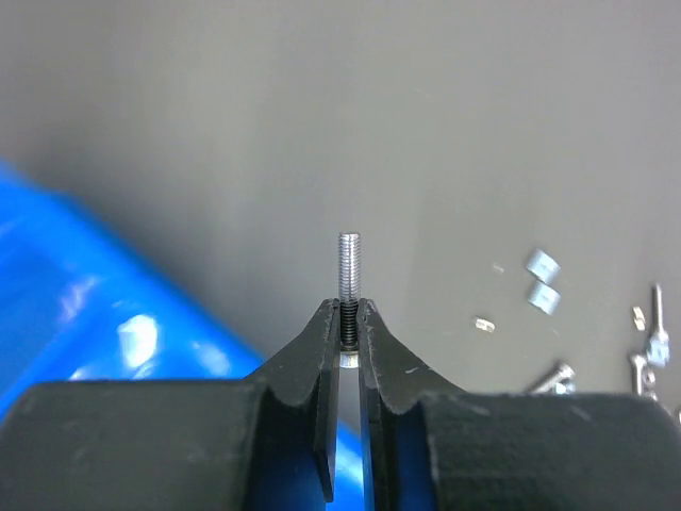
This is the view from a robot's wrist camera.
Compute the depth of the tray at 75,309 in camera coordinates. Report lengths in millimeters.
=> Maybe 282 mm.
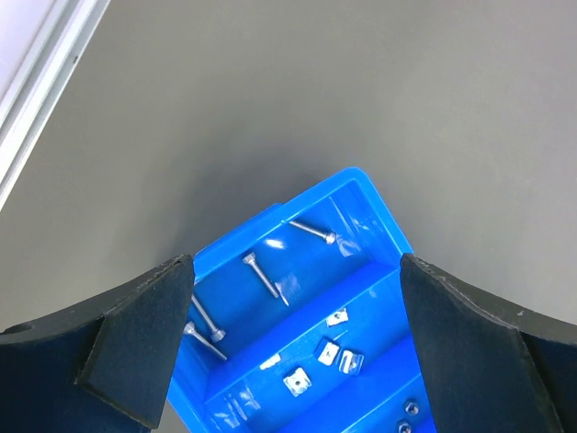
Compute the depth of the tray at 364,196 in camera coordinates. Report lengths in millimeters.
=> Maybe 261 mm.
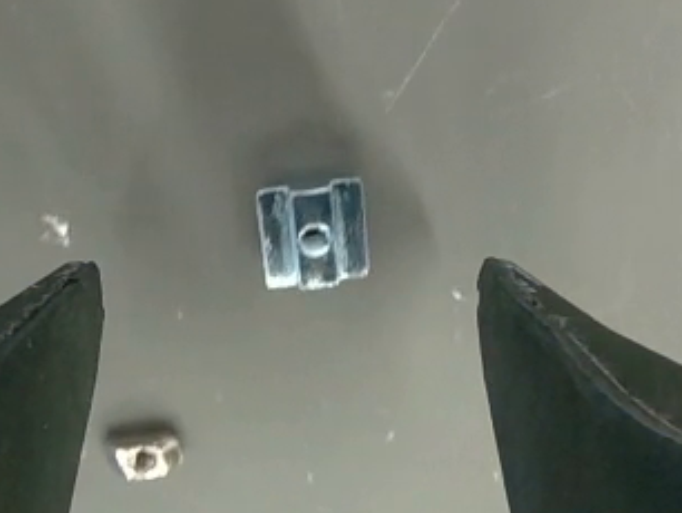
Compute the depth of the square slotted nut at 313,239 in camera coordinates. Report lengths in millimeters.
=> Maybe 163 mm.
